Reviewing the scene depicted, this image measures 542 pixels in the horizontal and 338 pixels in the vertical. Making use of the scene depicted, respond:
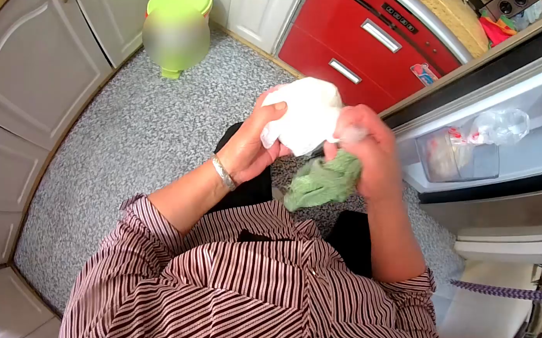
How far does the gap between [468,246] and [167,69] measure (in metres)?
2.15

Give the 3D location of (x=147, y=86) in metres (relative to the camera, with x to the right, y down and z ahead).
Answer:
(-0.573, -0.364, 0.942)

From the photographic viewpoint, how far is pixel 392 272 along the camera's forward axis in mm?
302

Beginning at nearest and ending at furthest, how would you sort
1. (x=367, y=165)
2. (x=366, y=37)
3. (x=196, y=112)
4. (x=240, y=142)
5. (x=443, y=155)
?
(x=367, y=165), (x=240, y=142), (x=443, y=155), (x=366, y=37), (x=196, y=112)

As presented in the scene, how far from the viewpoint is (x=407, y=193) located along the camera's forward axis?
1.17 m

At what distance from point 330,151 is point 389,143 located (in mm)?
72

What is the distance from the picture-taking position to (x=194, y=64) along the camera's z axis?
39.06 inches

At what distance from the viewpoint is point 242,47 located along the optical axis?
1063 mm

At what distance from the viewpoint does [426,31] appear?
0.51 meters

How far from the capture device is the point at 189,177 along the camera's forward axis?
1.116 ft

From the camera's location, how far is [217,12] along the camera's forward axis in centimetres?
93.4

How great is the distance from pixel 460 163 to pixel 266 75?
3.028 ft

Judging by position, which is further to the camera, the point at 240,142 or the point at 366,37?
the point at 366,37

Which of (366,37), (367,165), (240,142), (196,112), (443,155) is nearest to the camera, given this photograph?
(367,165)

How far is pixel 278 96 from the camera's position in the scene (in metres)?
0.32

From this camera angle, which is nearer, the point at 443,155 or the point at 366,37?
the point at 443,155

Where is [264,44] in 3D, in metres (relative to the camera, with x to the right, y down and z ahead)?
(-0.038, -0.562, 0.982)

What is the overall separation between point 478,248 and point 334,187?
5.824ft

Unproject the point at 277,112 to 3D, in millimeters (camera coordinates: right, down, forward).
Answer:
(8, -71, 297)

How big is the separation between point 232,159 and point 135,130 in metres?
0.81

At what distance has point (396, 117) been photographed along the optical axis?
470mm

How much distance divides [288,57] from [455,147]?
80.9 centimetres

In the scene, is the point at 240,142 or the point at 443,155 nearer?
the point at 240,142
